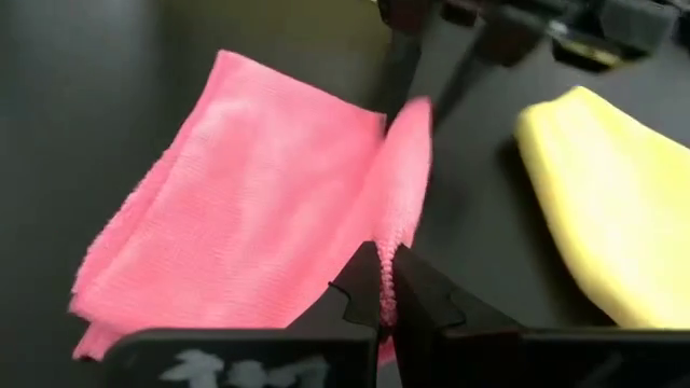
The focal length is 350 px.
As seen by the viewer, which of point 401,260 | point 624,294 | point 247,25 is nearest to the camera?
point 401,260

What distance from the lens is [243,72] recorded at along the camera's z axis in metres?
0.209

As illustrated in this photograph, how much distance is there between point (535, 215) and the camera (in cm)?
22.0

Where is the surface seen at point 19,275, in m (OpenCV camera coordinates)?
(-0.125, 0.030, 0.133)

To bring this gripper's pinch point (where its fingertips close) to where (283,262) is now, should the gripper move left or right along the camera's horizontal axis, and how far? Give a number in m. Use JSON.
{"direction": "left", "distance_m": 0.039}

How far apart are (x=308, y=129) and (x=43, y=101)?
13.4cm

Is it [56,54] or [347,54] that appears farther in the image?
[347,54]

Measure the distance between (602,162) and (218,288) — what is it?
0.830 feet

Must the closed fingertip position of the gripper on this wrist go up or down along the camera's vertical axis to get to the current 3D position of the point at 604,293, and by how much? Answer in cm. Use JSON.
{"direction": "down", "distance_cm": 3.1}

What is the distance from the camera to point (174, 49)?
0.219 m

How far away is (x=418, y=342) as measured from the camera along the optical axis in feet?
0.228

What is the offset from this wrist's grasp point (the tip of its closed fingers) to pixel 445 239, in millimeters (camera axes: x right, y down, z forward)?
(44, 6, 84)

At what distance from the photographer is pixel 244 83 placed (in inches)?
8.10

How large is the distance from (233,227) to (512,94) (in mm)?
248

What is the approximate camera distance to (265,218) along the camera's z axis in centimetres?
16.7

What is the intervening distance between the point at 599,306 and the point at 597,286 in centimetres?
1.1

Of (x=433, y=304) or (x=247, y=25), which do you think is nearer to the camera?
(x=433, y=304)

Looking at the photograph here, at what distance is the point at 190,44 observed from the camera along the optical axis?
22.4cm

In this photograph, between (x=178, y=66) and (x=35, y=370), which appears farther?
(x=178, y=66)

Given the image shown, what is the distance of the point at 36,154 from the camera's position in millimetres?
160

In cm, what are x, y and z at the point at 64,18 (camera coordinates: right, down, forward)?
(-17.0, -10.6, 20.9)

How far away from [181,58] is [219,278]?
0.479 feet

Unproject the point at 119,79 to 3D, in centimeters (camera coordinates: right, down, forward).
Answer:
(-12.8, -6.5, 19.5)

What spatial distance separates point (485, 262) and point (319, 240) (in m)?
0.094

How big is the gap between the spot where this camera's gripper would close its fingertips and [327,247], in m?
0.059

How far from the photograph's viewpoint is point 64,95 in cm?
18.0

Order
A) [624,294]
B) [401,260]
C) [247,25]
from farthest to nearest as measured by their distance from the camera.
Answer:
[247,25], [624,294], [401,260]
